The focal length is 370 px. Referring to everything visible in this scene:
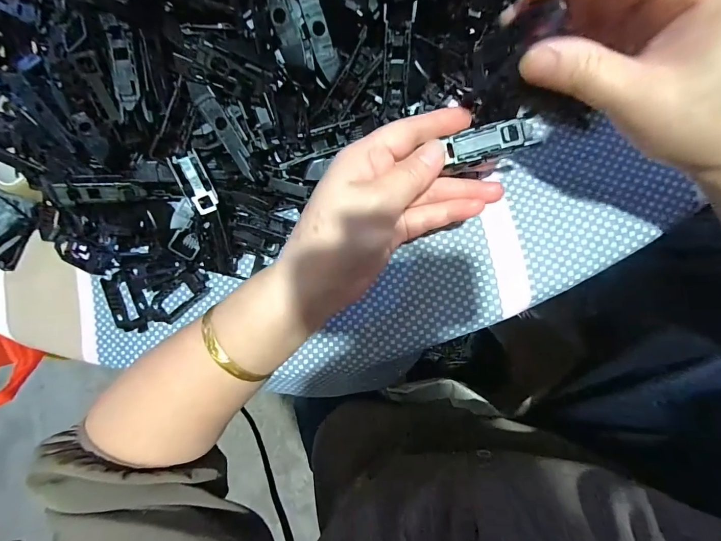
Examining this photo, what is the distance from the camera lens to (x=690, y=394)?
0.29m

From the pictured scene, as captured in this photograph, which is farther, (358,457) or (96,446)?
(358,457)

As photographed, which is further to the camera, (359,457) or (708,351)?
(359,457)

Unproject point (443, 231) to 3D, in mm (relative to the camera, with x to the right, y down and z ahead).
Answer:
(58, -26, 250)

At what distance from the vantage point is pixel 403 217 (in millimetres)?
216

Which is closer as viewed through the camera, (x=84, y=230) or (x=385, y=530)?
(x=385, y=530)

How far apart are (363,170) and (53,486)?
248mm

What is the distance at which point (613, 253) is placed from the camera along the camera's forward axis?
0.740ft

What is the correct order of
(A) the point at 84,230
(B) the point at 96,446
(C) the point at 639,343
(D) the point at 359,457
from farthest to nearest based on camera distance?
(D) the point at 359,457 → (C) the point at 639,343 → (A) the point at 84,230 → (B) the point at 96,446

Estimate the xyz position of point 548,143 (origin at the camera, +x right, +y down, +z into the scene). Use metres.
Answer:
(0.124, -0.083, 0.240)

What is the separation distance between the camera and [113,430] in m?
0.23

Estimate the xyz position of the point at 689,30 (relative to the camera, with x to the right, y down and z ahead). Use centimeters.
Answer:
(12.4, -9.0, 13.8)

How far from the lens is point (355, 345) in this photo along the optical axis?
0.819 feet

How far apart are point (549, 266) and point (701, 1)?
0.450 feet

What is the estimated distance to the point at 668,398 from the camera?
0.30 metres

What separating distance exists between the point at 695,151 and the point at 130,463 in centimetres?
33.7

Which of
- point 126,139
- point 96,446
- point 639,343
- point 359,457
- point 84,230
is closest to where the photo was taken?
point 96,446

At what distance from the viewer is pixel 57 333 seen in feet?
1.02

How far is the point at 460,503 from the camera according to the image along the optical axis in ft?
0.82

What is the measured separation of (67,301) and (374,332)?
0.852 ft

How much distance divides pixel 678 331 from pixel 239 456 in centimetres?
107.8

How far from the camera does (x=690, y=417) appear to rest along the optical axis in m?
0.29

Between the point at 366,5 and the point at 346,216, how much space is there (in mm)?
142
